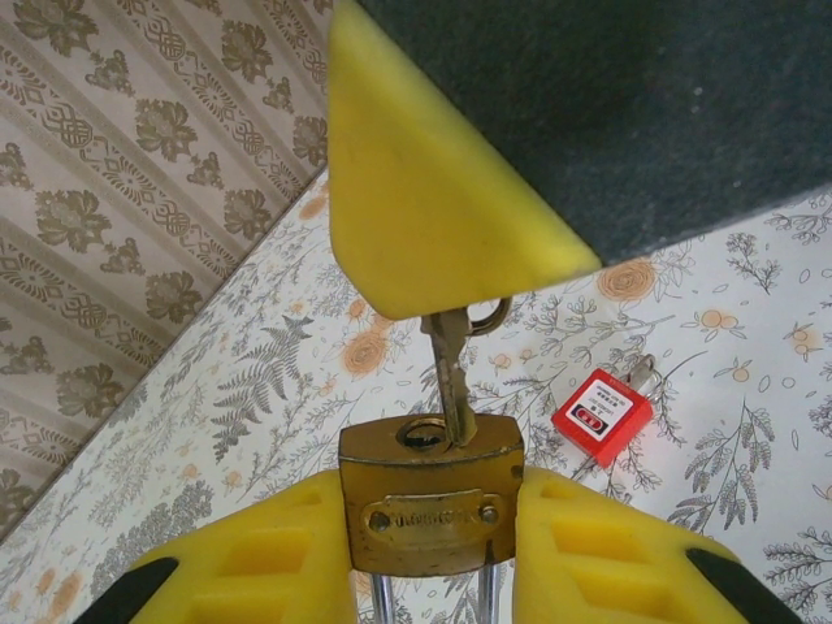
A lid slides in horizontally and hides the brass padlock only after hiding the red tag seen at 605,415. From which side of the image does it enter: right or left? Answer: Right
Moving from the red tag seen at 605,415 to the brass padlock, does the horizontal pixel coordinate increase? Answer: No
